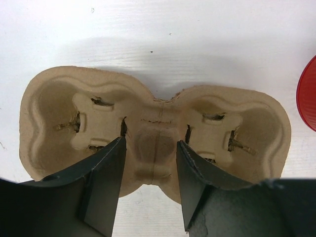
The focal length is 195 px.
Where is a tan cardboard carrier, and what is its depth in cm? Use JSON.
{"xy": [65, 109], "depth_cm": 17.2}
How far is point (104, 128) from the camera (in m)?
0.180
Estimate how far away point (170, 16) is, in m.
0.195
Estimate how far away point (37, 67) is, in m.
0.203
